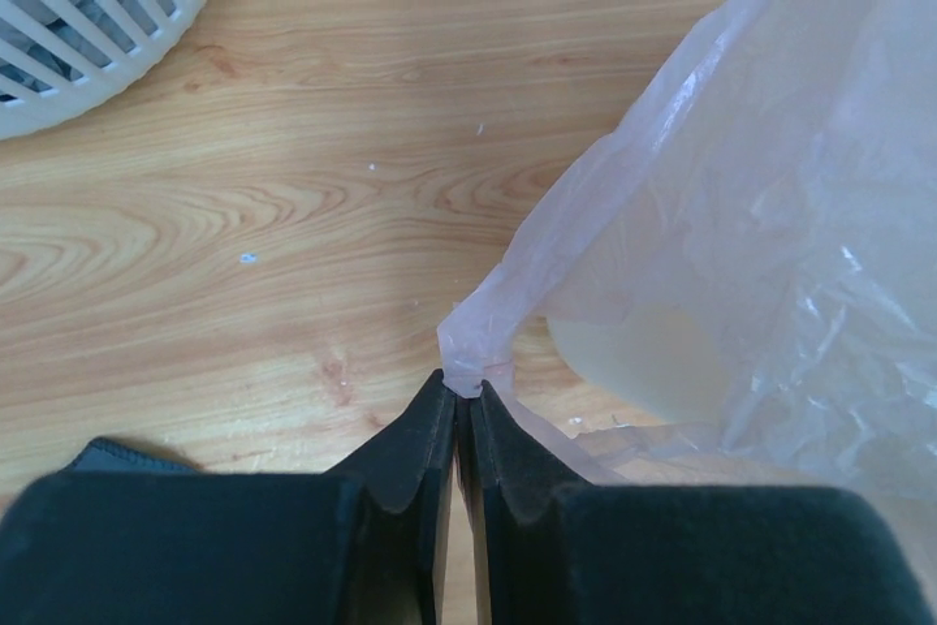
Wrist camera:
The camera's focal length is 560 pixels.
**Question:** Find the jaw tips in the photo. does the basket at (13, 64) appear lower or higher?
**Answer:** higher

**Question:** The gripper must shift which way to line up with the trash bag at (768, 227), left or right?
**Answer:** right

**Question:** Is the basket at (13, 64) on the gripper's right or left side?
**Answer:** left

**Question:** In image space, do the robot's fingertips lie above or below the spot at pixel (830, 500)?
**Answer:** above

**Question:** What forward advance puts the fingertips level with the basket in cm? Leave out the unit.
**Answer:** 11.3

